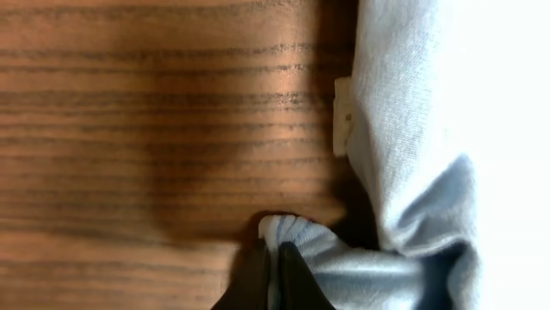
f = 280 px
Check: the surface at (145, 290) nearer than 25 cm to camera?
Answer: Yes.
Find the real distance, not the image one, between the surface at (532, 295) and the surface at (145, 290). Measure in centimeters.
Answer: Approx. 15.0 cm.
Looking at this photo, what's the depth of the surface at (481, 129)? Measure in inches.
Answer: Approx. 3.5 in.
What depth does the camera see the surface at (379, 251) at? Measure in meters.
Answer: Approx. 0.100 m.
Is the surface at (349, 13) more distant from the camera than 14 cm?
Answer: No.
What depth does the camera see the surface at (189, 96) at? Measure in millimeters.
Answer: Approx. 88 mm.
